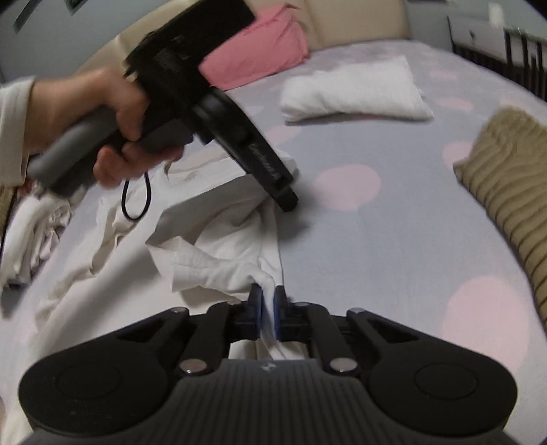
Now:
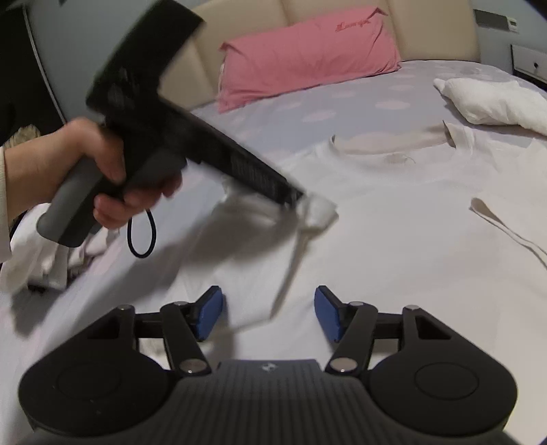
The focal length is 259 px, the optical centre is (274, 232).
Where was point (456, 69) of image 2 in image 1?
[361, 53]
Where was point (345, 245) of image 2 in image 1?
[125, 248]
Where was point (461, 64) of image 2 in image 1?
[376, 45]
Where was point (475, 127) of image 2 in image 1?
[296, 124]
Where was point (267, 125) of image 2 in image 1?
hidden
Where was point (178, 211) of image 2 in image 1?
[85, 226]
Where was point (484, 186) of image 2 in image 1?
hidden
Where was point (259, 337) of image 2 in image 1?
[81, 297]
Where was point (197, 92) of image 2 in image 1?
hidden
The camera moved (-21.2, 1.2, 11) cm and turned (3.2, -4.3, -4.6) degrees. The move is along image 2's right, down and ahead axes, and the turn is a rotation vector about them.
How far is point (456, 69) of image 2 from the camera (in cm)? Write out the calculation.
Same point in image 1: (361, 53)
Lens distortion: too large to triangulate
Estimated depth: about 54.7 cm
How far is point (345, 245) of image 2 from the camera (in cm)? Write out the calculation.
Same point in image 1: (125, 248)
Lens distortion: too large to triangulate
Estimated depth: about 18.0 cm
